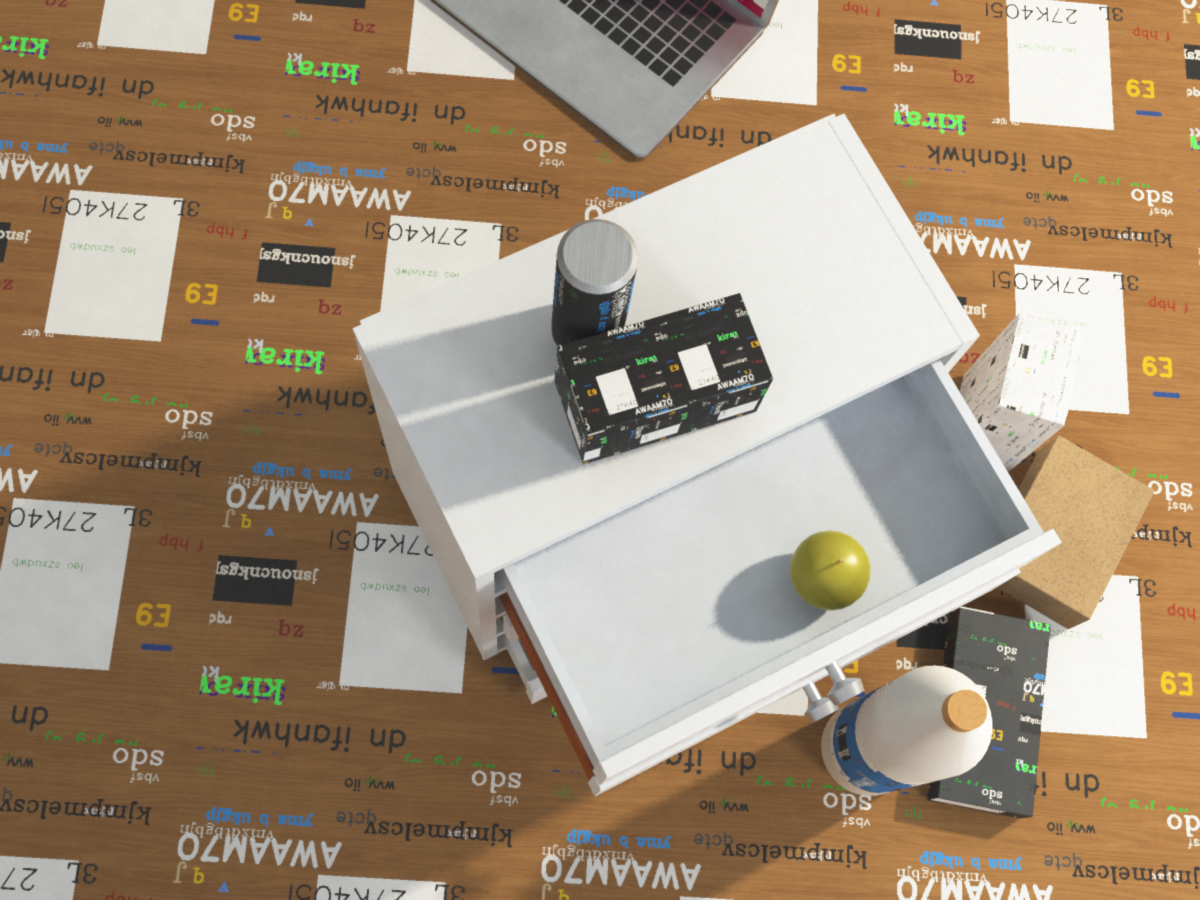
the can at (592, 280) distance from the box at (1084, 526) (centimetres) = 67.8
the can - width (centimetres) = 5.0
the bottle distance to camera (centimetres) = 110.8
